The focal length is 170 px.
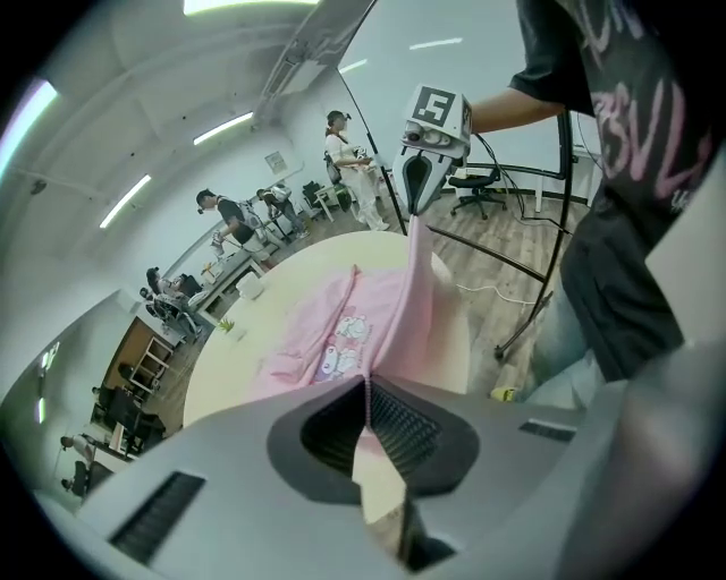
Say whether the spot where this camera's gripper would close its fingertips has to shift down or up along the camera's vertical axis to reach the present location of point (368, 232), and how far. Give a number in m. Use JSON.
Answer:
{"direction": "up", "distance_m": 0.295}

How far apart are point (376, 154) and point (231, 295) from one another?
431.1 cm

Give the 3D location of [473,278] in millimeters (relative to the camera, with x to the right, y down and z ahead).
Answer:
(863, -109, 1202)

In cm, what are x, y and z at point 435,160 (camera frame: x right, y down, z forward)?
(10.9, -20.2, 21.2)

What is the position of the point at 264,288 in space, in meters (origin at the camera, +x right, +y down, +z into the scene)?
(-0.449, -0.017, 0.717)

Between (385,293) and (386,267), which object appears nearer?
(385,293)

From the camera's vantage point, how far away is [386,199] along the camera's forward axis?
2.890 m

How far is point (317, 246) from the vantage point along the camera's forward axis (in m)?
0.804

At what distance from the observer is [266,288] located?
28.00 inches

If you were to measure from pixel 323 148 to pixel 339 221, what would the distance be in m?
1.887

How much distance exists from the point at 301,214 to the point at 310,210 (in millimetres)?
323

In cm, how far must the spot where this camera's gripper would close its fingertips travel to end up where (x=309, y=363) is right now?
25.5

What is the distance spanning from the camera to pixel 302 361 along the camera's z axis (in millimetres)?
323

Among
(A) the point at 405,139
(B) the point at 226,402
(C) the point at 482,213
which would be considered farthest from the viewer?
(C) the point at 482,213

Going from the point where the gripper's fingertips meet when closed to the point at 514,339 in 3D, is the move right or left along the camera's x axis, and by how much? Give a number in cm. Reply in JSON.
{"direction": "right", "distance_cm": 78.9}

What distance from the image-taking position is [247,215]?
1768 millimetres

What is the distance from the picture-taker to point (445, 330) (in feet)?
0.867

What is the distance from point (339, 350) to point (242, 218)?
225.1cm

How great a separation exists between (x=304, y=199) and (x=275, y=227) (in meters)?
1.139

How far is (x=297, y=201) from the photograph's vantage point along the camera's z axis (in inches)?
174.71

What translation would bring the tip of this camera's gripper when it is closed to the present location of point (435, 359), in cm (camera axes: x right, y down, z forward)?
(10.1, 5.0, 12.9)

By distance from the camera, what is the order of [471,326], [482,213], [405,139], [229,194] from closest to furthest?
[405,139] → [471,326] → [482,213] → [229,194]

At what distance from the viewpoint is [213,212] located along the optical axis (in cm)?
311.2

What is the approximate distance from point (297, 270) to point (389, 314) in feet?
1.657

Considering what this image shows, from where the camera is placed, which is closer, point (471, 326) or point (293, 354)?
point (293, 354)

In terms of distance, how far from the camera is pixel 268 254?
7.137 ft

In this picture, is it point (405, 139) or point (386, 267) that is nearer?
point (405, 139)
